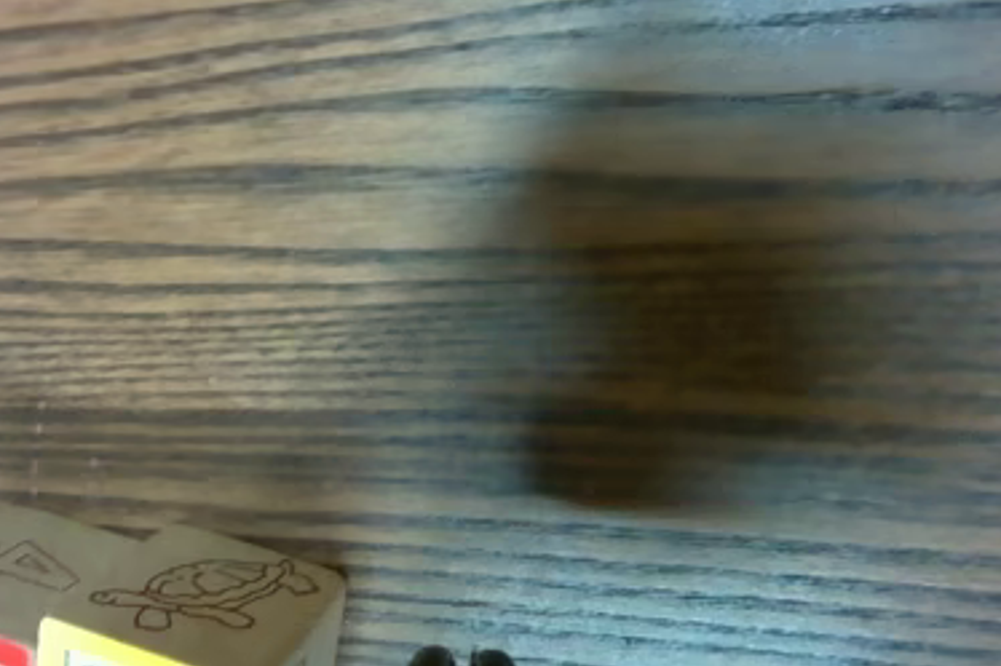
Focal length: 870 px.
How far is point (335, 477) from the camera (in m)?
0.126
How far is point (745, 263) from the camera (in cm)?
10.5
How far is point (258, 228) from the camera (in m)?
0.120
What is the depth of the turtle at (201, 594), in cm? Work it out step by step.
Actual span ≈ 3.0 cm
Edges: (92, 598), (316, 590)
Apparent span = sqrt((316 - 92)^2 + (598 - 590)^2) = 224 px
Depth = focal length * actual span / apparent span = 870 * 3.0 / 224 = 11.7 cm
